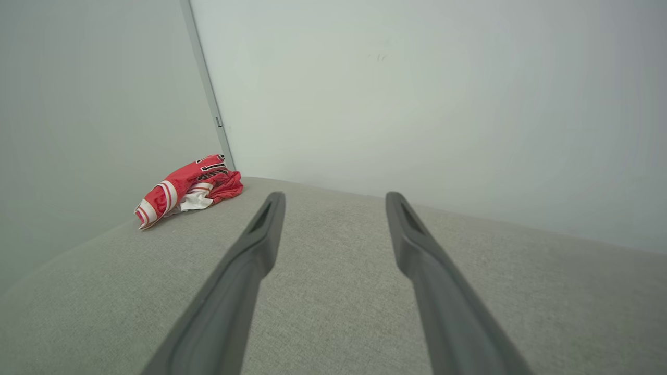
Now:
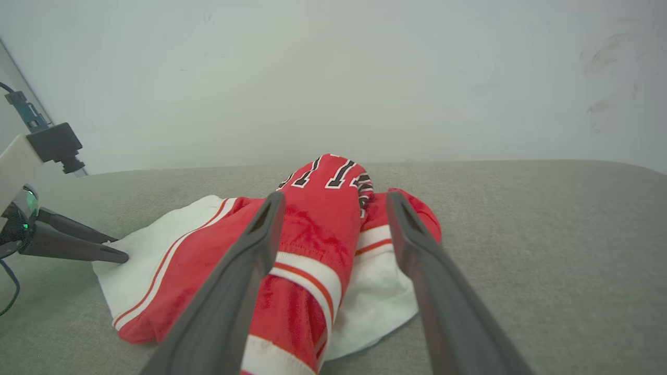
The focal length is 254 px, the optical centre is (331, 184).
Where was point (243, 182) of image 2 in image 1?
hidden
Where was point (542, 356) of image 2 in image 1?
out of view
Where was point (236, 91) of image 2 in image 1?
[389, 126]
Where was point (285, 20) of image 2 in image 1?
[461, 67]
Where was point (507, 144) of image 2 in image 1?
out of view
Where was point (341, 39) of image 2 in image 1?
[520, 91]
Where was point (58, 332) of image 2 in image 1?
[269, 333]
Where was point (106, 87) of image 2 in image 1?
[275, 106]
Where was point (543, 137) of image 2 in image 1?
out of view
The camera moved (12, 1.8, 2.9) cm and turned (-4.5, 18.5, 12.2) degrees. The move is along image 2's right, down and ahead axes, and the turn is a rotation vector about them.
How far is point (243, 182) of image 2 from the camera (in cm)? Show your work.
Same point in image 1: hidden, so can't triangulate
Estimated depth: about 38.5 cm
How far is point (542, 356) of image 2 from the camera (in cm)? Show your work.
Same point in image 1: out of view, so can't triangulate
Estimated depth: about 14.1 cm
